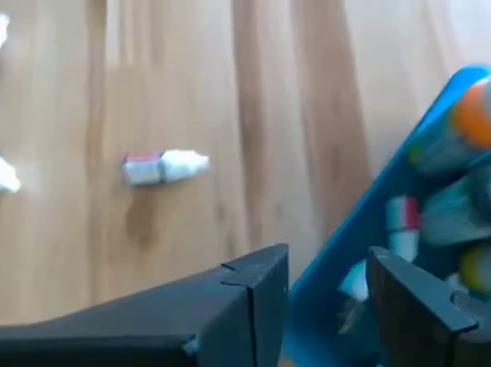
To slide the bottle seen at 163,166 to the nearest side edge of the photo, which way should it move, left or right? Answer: left
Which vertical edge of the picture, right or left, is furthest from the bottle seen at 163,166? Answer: right
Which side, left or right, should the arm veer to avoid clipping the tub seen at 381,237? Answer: left
